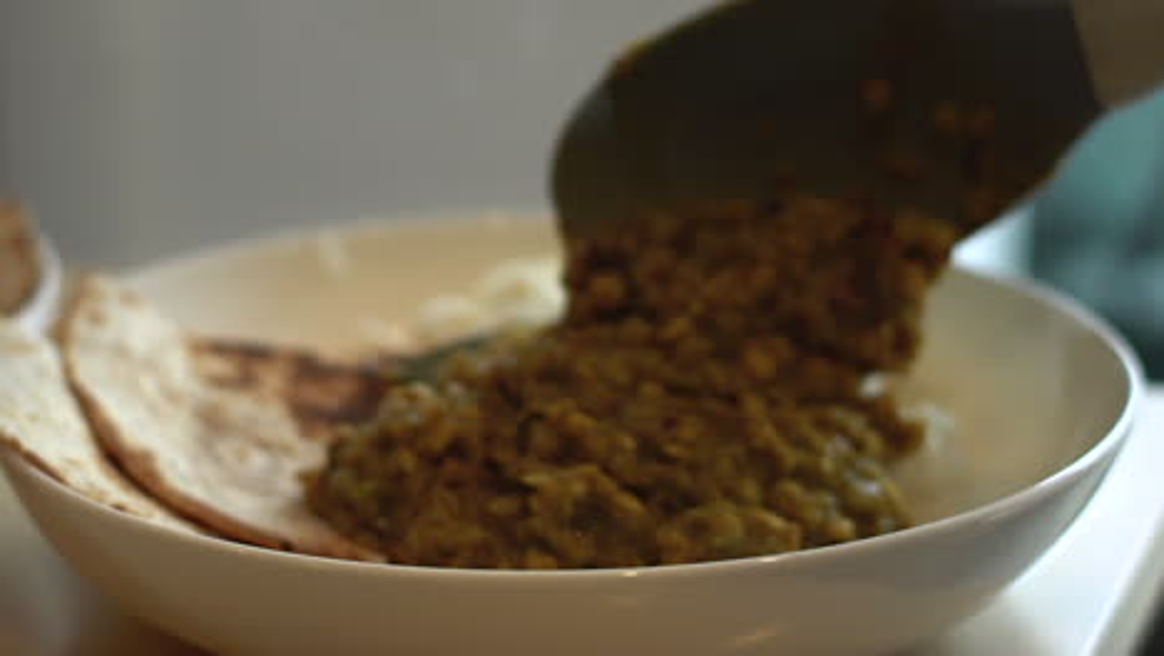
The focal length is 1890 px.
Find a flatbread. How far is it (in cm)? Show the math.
Location: (212, 418)
Opposite edges: (63, 324), (379, 557)
Span in the image = sqrt((379 - 63)^2 + (557 - 324)^2) = 393 px
Actual span: about 7.5 cm
Depth = focal length * actual span / span in the image = 1890 * 7.5 / 393 = 36.1 cm
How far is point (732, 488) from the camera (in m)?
0.301
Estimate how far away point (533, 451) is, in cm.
31.1
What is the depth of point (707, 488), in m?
0.301
